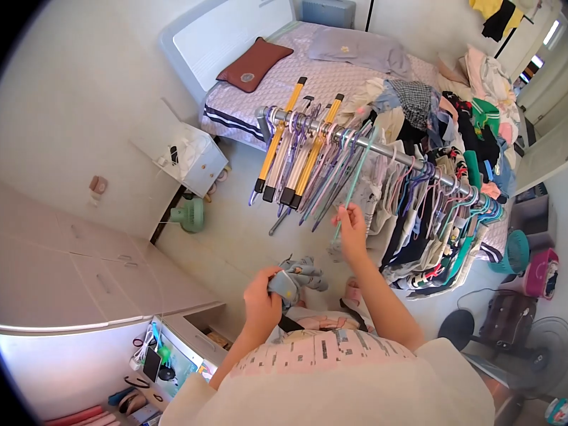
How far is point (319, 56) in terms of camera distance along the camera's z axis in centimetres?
106.4

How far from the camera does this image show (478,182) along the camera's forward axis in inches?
17.43

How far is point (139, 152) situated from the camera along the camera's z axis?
0.982m

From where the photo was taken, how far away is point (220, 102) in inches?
42.66

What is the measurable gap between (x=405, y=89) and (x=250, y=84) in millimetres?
828

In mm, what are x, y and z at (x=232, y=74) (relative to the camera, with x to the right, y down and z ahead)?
(-316, -800, 1064)

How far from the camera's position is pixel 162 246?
4.581 ft

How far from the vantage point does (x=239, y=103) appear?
3.491 feet

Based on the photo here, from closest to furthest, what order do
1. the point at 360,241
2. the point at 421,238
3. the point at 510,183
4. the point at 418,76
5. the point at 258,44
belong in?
the point at 360,241
the point at 421,238
the point at 510,183
the point at 418,76
the point at 258,44

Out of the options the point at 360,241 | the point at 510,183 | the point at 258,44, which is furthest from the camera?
the point at 258,44

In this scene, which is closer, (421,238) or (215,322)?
(421,238)

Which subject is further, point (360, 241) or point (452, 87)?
point (452, 87)

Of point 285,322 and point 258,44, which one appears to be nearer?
point 285,322

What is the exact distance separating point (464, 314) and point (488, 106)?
1.363 meters

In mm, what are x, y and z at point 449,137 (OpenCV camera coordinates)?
(709, -339, 707)

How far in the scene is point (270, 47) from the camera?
1.097 m

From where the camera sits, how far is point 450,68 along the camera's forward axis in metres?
0.764

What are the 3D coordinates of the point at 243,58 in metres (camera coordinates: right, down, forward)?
(-0.274, -0.940, 1.080)

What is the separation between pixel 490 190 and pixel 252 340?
120.1 centimetres

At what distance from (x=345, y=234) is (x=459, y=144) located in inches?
33.09

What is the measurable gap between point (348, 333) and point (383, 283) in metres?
0.150

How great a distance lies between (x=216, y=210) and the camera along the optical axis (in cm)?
147.2

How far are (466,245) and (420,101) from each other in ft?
2.206
